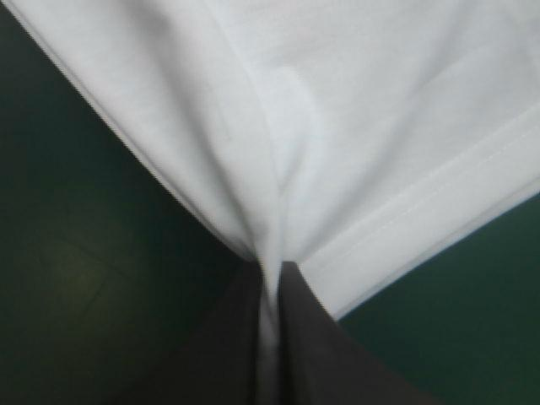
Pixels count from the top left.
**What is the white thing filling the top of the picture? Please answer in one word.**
Cloth

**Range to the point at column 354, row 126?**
14.5cm

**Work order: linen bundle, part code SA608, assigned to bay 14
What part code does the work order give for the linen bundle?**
The part code given for the linen bundle is SA608.

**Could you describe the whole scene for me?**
A piece of white fabric with soft folds and a stitched hem lies across a dark green surface. At the bottom centre it narrows into a bunched strip, next to a blurry dark shape that may be part of the gripper. The lower part of the view is dim and out of focus.

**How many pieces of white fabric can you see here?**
Just one.

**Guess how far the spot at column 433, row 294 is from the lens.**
14.8cm

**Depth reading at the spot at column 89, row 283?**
14.7cm

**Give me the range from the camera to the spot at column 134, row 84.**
14.1cm

